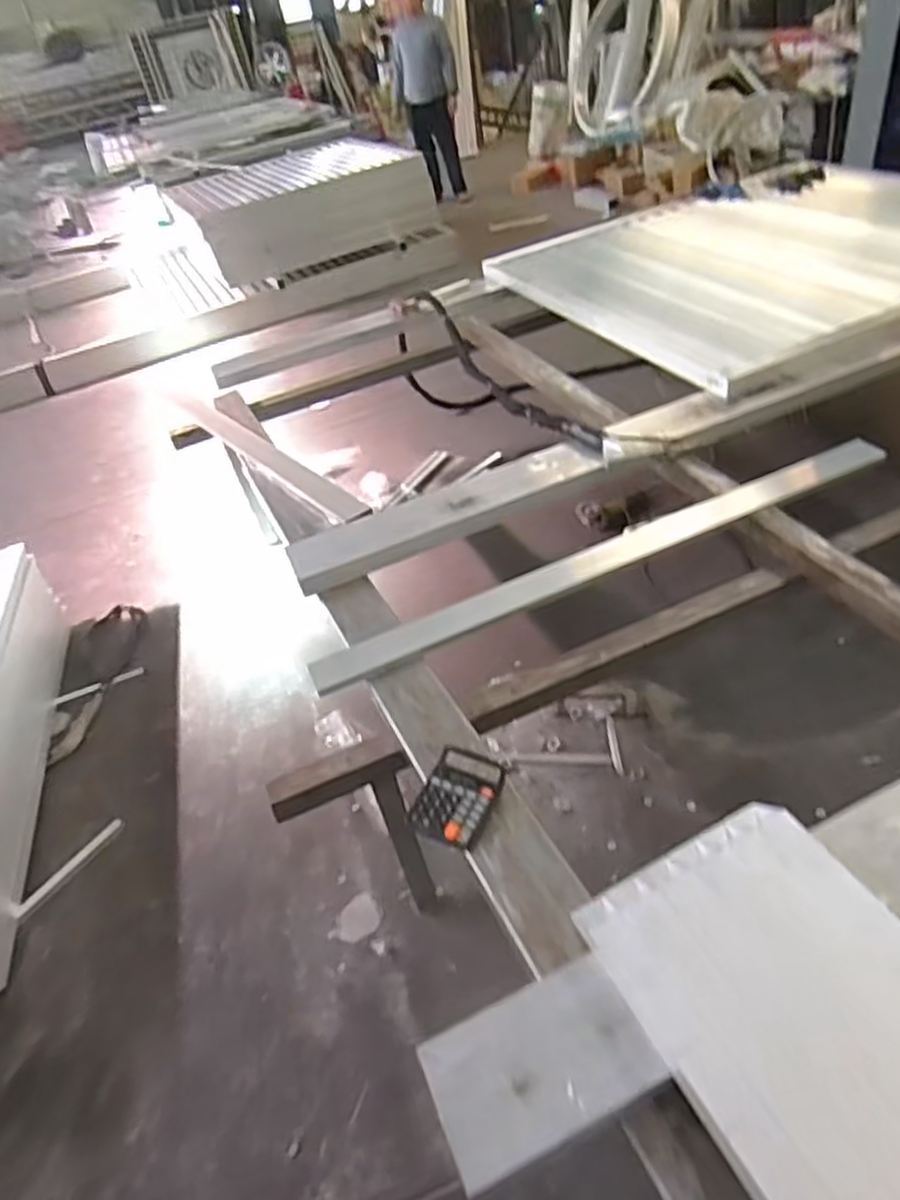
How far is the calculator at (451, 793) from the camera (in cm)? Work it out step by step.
Edges: (478, 753), (437, 842)
True span: about 15.1 cm
Span in the image = sqrt((478 - 437)^2 + (842 - 753)^2) = 98 px
Focal length: about 730 px
Depth = focal length * true span / span in the image = 730 * 15.1 / 98 = 112.5 cm
